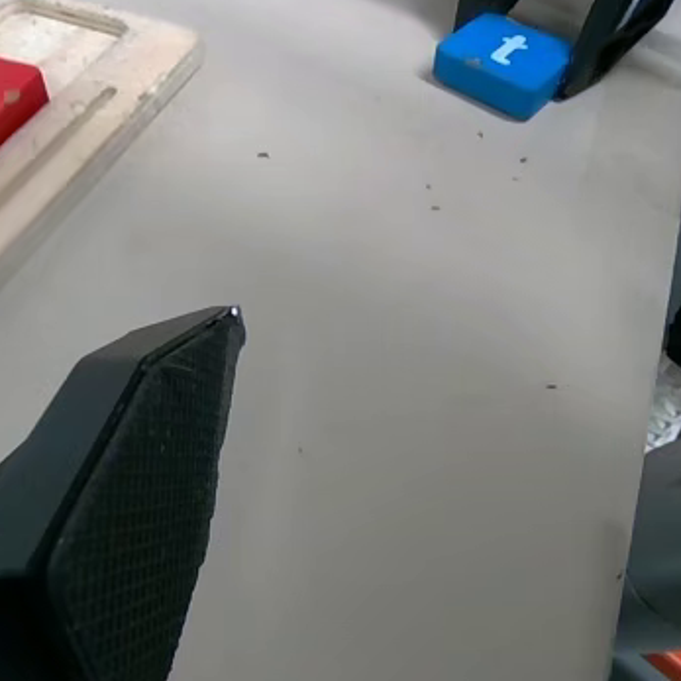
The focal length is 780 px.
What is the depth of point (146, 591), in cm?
7.1
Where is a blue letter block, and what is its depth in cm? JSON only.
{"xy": [497, 59], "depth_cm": 21.0}
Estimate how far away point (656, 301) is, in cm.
17.2
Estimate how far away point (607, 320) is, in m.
0.166
